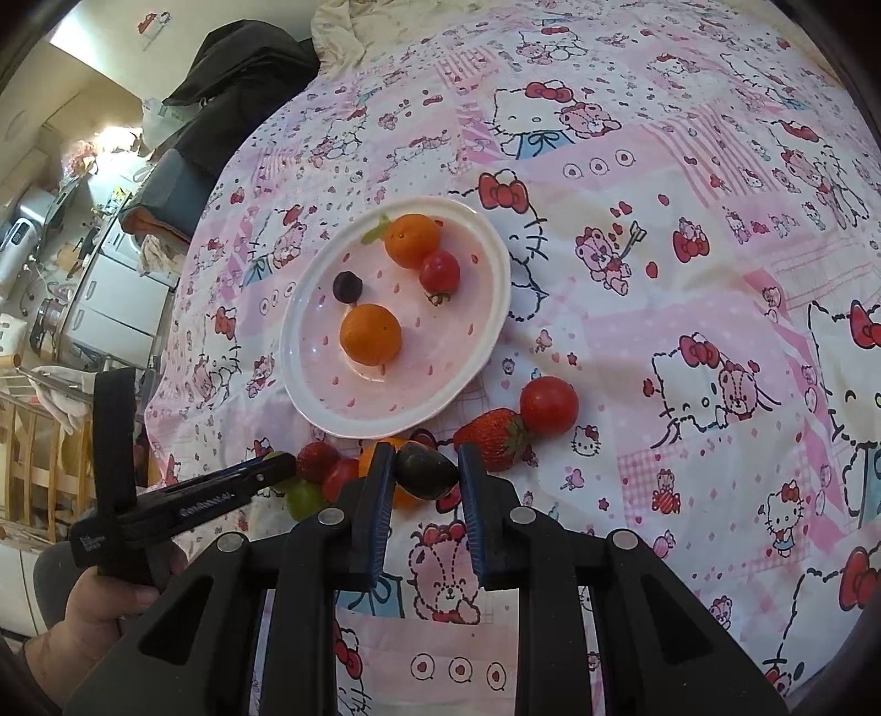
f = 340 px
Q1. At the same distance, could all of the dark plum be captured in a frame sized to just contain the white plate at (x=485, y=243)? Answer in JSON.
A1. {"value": "yes"}

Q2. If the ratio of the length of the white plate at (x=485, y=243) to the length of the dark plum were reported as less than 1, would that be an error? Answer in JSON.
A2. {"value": "yes"}

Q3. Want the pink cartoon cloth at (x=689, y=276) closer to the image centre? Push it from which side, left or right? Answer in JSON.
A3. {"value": "right"}

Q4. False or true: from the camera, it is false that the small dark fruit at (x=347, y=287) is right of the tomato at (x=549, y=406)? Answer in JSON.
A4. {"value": "true"}

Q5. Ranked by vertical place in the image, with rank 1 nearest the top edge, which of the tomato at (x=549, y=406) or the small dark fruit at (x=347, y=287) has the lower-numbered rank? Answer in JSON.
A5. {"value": "the small dark fruit"}

